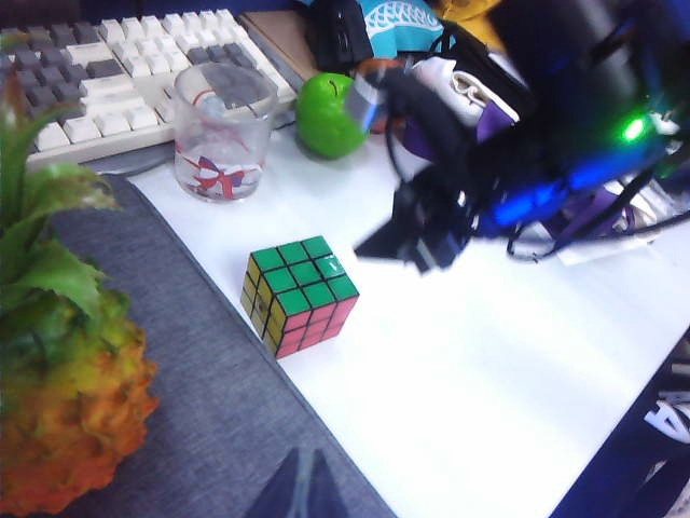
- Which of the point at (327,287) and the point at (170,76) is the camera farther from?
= point at (170,76)
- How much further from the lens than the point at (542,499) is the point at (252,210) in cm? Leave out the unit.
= 9.6
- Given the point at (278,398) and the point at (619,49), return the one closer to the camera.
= point at (619,49)
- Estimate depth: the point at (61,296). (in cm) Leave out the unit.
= 17.7
